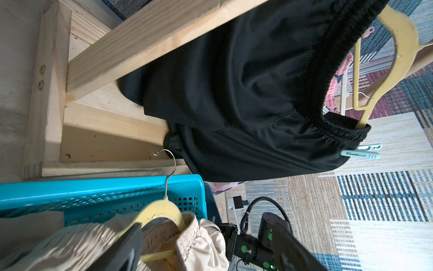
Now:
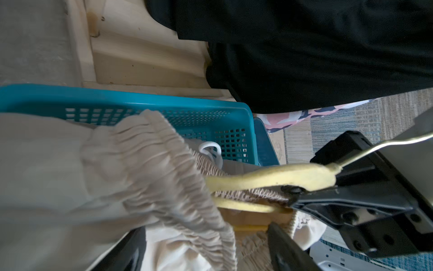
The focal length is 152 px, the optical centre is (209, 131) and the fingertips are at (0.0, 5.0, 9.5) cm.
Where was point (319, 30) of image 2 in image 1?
[249, 134]
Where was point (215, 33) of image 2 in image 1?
[178, 117]
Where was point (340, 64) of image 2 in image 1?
[262, 154]
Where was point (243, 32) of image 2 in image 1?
[200, 122]
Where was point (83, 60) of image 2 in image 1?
[49, 138]
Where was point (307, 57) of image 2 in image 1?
[242, 146]
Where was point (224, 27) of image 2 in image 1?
[186, 116]
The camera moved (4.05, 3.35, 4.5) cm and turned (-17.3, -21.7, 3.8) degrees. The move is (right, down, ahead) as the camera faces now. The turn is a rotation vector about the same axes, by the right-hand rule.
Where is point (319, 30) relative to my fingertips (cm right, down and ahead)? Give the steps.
Match in image 1: (249, 134)
Lens distortion: small, but non-square pixels can throw off triangulation
Estimated depth ≈ 19.3 cm
Right of the camera ≈ 14.1 cm
Down from the camera ≈ -12.1 cm
Offset = (right, down, depth) - fingertips = (14.1, -12.1, 19.3) - (0.0, 5.0, 9.5) = (14.1, -17.1, 9.8) cm
Between the fingers? no
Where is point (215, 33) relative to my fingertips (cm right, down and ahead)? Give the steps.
Match in image 1: (178, 117)
Lens distortion: small, but non-square pixels can throw off triangulation
Estimated depth ≈ 25.6 cm
Right of the camera ≈ 1.1 cm
Down from the camera ≈ -15.6 cm
Offset = (right, down, depth) - fingertips = (1.1, -15.6, 25.6) - (0.0, 5.0, 9.5) = (1.1, -20.6, 16.1) cm
Between the fingers? no
